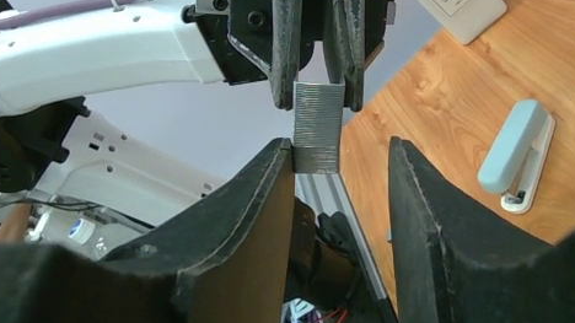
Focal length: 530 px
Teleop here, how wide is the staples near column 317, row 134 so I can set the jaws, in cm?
1.2 cm.

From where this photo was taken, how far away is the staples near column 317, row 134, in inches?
5.3 in.

